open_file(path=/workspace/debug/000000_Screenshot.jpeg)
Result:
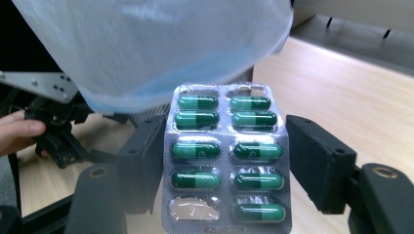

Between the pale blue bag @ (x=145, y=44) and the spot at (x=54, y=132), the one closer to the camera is the pale blue bag @ (x=145, y=44).
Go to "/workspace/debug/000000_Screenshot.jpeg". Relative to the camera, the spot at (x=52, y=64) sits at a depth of 26.0 centimeters.
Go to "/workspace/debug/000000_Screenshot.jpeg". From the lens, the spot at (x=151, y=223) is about 25.6 centimeters away.
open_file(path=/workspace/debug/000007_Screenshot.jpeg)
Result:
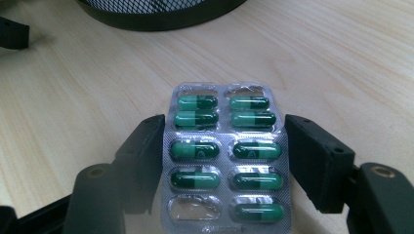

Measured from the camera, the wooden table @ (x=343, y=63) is 13.7 centimeters away.
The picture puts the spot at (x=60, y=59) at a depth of 16.5 centimeters.
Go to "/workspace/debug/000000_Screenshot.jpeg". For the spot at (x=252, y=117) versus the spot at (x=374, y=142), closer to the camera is the spot at (x=252, y=117).
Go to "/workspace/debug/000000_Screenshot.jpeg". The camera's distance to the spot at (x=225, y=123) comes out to 9.2 centimeters.
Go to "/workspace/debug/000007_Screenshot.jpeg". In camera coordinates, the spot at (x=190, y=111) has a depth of 9.4 centimeters.
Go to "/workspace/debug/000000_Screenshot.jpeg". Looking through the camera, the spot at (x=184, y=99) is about 9.7 centimeters away.
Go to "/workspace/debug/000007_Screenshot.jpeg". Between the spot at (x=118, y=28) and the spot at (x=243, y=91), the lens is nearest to the spot at (x=243, y=91).
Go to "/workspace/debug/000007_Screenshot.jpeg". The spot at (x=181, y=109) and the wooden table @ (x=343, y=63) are 11.2 centimeters apart.
